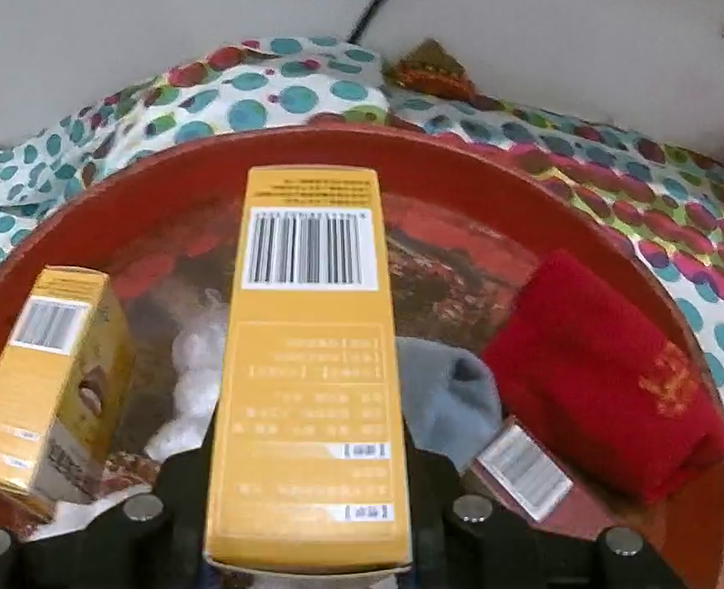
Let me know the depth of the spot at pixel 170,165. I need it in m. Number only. 0.237
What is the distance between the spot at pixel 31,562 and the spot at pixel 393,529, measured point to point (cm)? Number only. 6.0
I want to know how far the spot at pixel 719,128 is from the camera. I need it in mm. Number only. 351
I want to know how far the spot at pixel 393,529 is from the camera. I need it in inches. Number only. 2.7
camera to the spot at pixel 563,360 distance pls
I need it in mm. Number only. 190
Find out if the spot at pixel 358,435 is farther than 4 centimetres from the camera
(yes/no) Yes
